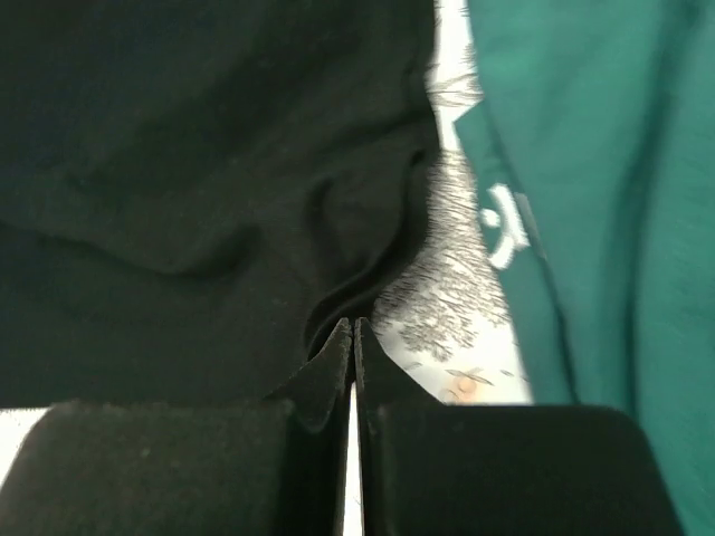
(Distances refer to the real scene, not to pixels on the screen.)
Going straight from the spot at pixel x=106, y=69 to the spot at pixel x=231, y=213 covers 4.2 inches.
From the lens, the spot at pixel x=3, y=258 is about 9.6 inches away.
Depth comparison of the spot at pixel x=129, y=59 and the spot at pixel x=384, y=185: the farther is the spot at pixel x=129, y=59.
Relative to the camera, the spot at pixel x=670, y=68 sits at a depth of 5.7 inches.
The spot at pixel x=238, y=130 has a depth from the camera of 8.4 inches.
